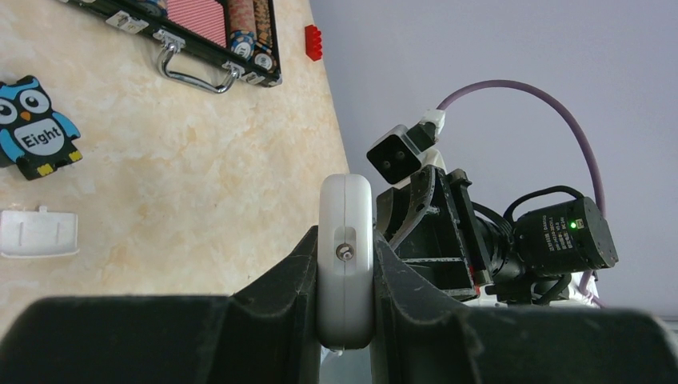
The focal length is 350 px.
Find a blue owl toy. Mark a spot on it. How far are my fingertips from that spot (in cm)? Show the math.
Where the fingertips would meet: pixel (344, 237), depth ≈ 14.9 cm
Blue owl toy: pixel (38, 132), depth ≈ 25.9 cm
Ahead = object depth − fingertip depth = 25.9 − 14.9 = 11.0 cm
Right of the fingertips ≈ -23.2 cm
Down from the fingertips ≈ -6.5 cm
Total distance = √(ahead² + right² + down²) = √(11.0² + (-23.2)² + (-6.5)²) = 26.5 cm
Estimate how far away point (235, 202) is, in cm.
46.5
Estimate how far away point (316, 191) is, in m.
0.67
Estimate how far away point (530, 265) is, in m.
0.28
